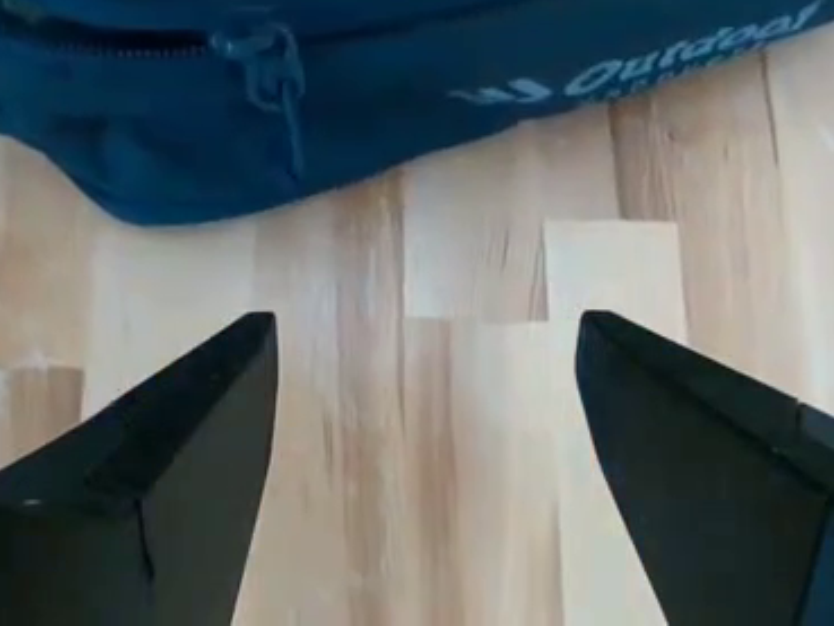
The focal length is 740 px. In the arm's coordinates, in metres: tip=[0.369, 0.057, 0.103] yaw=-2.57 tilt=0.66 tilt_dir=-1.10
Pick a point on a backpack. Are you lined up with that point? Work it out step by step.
Backpack: pixel (245, 3)
Going straight down, the gripper lands at: (376, 395)
Error right in the picture ~ -0.034 m
Error up in the picture ~ 0.067 m
Picture right, in the arm's axes = (cos(yaw), sin(yaw)) = (cos(-2.57), sin(-2.57)) = (-0.841, -0.541)
Picture up, in the arm's axes = (-sin(yaw), cos(yaw)) = (0.541, -0.841)
Move = error right * picture right + error up * picture up = -0.034 * (-0.841, -0.541) + 0.067 * (0.541, -0.841) = (0.065, -0.038) m
Goal = tip + move = (0.369, 0.057) + (0.065, -0.038) = (0.434, 0.019) m
Distance to move = sqrt(0.065**2 + (-0.038)**2) = 0.075 m
Lined up (within 0.02 m)? 0.075 >= 0.02, so no
